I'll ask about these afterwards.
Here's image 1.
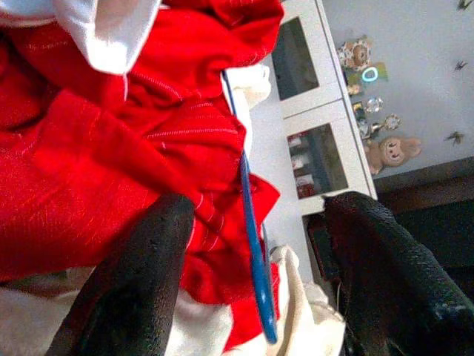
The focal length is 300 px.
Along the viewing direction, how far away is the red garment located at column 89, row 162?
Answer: Approximately 97 millimetres.
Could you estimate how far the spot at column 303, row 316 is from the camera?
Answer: Approximately 316 millimetres.
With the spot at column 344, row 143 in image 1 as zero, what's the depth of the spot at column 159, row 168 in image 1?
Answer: Approximately -893 millimetres.
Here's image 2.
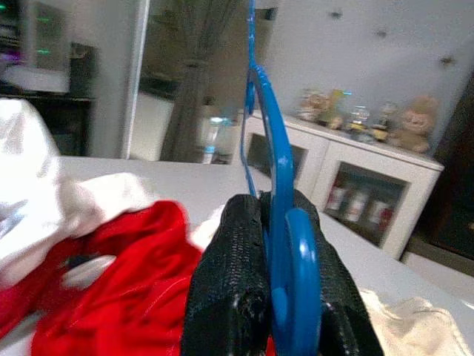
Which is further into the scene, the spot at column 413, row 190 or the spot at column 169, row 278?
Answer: The spot at column 413, row 190.
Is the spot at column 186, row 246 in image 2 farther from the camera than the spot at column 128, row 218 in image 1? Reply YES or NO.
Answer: YES.
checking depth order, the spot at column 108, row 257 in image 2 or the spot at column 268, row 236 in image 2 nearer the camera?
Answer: The spot at column 268, row 236 in image 2.
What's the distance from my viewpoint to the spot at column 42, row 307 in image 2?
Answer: Approximately 302 millimetres.
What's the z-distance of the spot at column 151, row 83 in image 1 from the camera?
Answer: Approximately 141 millimetres.
